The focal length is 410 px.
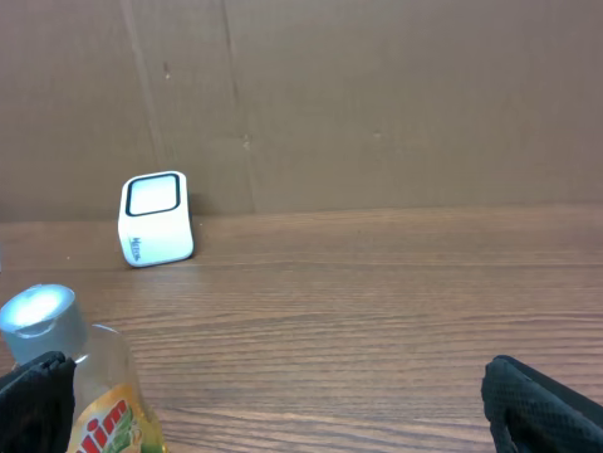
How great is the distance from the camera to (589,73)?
1.691 ft

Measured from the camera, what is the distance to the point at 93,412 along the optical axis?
0.642ft

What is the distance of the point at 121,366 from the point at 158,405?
0.433ft

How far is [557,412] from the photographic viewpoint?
0.072 meters

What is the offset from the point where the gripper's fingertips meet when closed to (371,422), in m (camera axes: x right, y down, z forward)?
(0.053, 0.106, 0.200)

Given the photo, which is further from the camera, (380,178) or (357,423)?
(380,178)

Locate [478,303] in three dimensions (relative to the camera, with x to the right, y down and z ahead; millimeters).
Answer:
(173, 76, 403)

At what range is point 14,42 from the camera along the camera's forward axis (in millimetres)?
589

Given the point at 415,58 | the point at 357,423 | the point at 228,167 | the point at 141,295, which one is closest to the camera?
the point at 357,423

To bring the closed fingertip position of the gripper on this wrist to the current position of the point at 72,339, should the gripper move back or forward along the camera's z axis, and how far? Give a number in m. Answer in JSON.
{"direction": "forward", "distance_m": 0.094}

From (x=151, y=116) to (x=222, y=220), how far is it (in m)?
0.192

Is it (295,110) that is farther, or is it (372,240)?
(295,110)

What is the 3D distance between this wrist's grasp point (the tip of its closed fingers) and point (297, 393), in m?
0.248

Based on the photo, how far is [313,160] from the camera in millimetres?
611

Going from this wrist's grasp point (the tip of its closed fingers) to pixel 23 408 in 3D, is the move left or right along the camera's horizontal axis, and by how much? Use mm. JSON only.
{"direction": "left", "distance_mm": 50}

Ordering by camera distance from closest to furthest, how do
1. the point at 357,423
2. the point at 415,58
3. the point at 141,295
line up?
the point at 357,423 → the point at 141,295 → the point at 415,58

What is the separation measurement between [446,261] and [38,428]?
457 mm

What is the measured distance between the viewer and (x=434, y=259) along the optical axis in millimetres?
483

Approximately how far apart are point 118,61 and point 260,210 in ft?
0.998

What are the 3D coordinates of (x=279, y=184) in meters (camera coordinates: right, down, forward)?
(-0.034, -0.065, 0.635)

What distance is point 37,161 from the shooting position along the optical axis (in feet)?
2.212

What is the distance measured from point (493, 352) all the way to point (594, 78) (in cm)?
39.7

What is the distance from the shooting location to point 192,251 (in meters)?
0.558

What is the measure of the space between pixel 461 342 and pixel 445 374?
0.041 m

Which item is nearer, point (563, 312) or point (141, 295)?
point (563, 312)

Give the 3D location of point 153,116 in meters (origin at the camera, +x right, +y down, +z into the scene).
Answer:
(-0.225, -0.167, 0.612)

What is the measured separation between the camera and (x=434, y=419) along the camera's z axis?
0.292 metres
